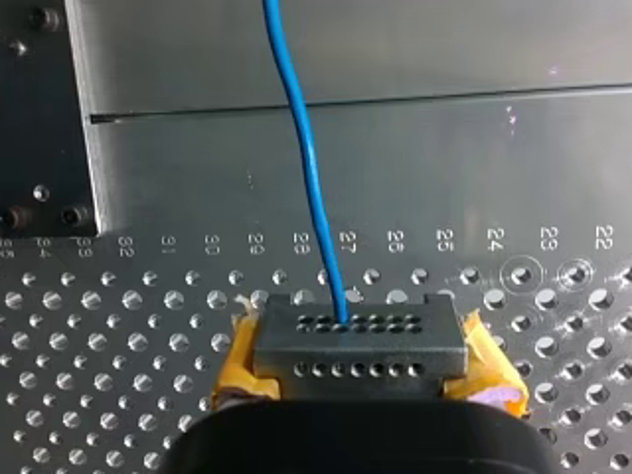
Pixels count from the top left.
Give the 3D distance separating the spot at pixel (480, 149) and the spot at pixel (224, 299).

12.7cm.

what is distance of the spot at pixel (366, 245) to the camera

24.6cm.

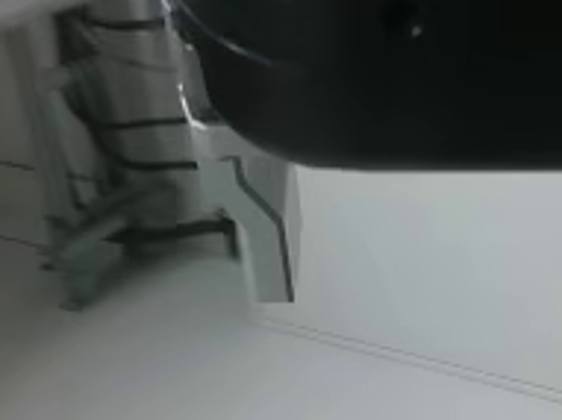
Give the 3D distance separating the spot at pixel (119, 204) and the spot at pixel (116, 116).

20.0cm.

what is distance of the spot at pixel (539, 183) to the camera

141.1cm.

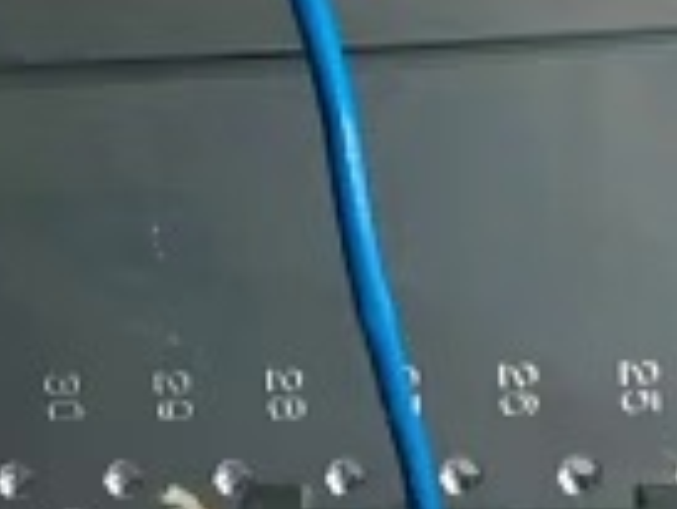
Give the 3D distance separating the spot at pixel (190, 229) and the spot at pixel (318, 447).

4.3cm.

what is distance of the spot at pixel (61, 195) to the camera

25.7cm.

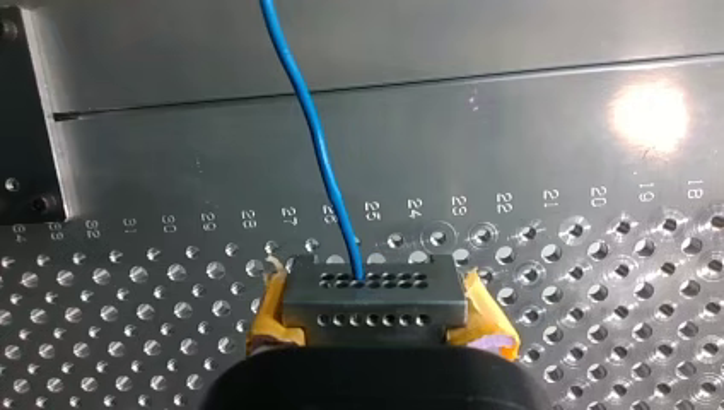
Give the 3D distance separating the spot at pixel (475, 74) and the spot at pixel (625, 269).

11.1cm.

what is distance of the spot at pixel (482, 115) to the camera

22.4cm.

